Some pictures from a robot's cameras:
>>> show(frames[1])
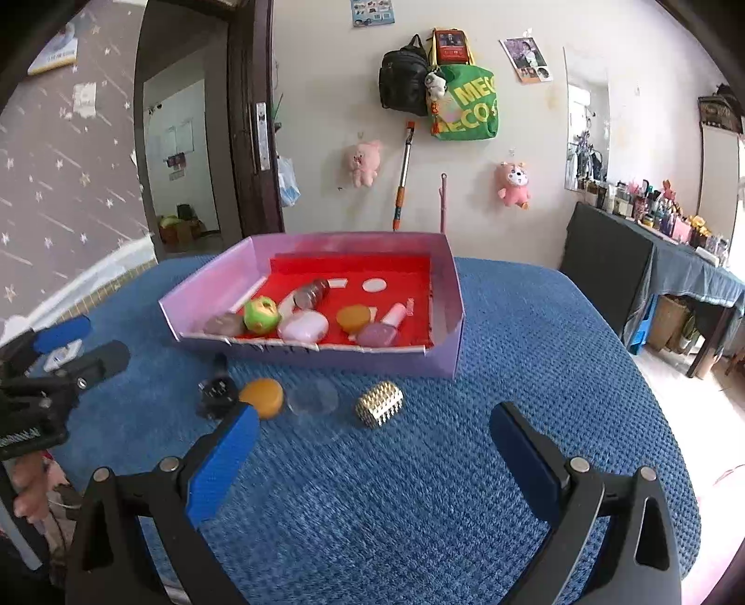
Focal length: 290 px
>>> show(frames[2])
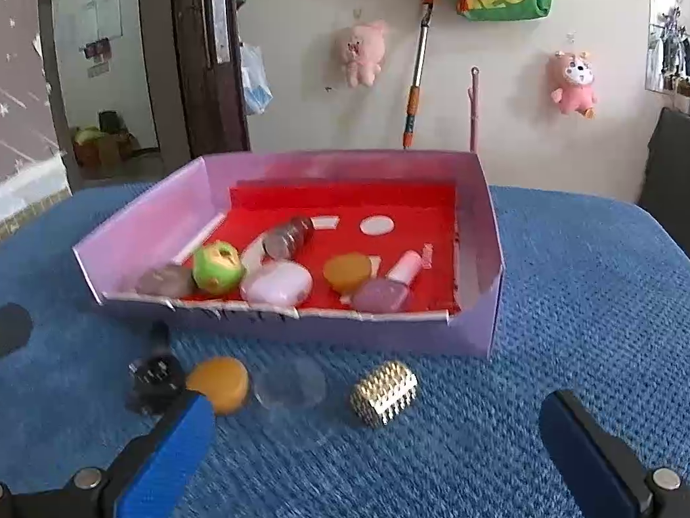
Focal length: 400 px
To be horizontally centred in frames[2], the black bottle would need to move right.
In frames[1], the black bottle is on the left.
